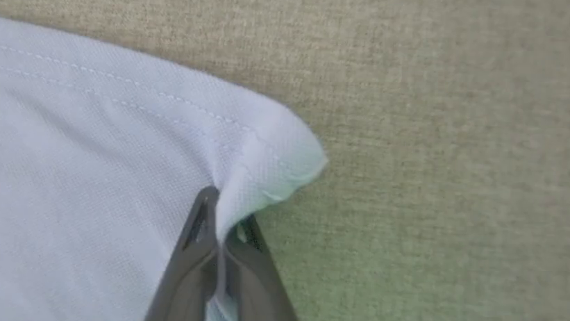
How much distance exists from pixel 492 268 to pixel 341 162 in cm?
6.4

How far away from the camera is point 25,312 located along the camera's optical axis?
0.370 feet

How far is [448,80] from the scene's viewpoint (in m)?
0.138

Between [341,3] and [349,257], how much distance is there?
0.096 m

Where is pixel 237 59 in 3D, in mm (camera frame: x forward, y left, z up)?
(131, 18, 39)

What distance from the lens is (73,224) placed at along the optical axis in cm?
11.9

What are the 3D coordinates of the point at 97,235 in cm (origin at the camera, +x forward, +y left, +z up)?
(11.6, 6.8, -2.8)

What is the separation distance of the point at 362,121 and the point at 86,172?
0.106 metres

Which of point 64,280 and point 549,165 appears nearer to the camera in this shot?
point 64,280

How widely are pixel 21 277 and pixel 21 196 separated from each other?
0.102 feet

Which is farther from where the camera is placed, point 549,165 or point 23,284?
point 549,165

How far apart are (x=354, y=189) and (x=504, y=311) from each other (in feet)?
0.217

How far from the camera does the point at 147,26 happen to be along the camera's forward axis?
0.131 meters

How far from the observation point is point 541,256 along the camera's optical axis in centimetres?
13.6

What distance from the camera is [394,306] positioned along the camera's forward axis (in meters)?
0.128

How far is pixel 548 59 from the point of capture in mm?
144

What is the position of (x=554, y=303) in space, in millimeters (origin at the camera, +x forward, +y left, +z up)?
(135, -94, -50)

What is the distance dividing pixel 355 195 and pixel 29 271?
0.126 meters

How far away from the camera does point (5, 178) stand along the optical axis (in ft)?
0.389

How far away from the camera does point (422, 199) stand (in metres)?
0.132
